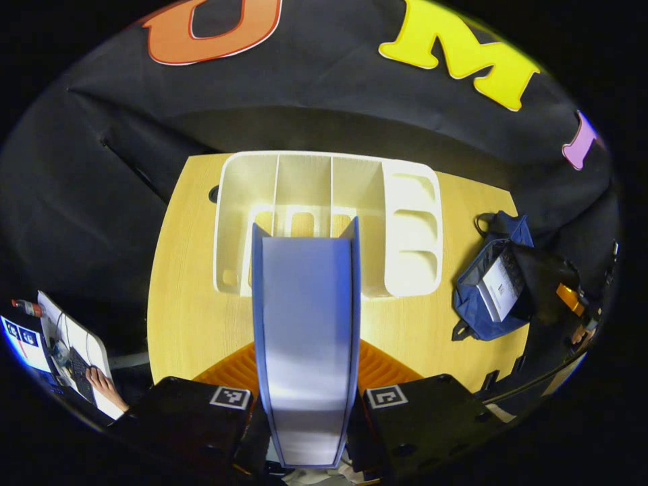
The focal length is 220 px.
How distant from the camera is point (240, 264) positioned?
0.359m

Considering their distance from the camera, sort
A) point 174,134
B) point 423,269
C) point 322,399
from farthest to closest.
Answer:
point 174,134 > point 423,269 > point 322,399

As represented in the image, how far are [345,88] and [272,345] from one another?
1.363 ft

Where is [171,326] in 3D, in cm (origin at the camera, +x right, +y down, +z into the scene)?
(-32.9, 20.6, 34.2)

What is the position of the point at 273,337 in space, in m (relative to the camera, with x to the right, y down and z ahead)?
(-0.022, 0.048, 0.084)

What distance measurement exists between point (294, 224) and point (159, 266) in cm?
33.6

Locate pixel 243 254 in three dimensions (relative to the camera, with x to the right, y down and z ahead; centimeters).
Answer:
(-14.9, 2.5, 37.6)

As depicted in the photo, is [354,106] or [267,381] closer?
[267,381]

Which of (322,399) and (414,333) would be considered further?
(414,333)

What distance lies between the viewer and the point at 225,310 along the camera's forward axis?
1.222ft

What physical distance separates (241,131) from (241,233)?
0.269m

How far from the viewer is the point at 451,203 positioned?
49.7 centimetres

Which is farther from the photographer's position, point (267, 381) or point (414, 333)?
point (414, 333)

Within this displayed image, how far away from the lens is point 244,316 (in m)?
0.373

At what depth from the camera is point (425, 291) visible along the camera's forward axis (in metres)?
0.282

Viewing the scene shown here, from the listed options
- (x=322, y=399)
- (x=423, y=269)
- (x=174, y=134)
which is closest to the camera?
(x=322, y=399)

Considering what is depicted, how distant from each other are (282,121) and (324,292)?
0.423m

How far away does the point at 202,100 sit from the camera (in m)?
0.279

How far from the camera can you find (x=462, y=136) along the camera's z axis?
13.38 inches

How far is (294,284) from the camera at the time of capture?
0.295ft

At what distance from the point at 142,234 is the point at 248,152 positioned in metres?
0.676

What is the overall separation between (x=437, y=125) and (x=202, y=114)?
489 millimetres

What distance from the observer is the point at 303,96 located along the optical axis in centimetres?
30.2
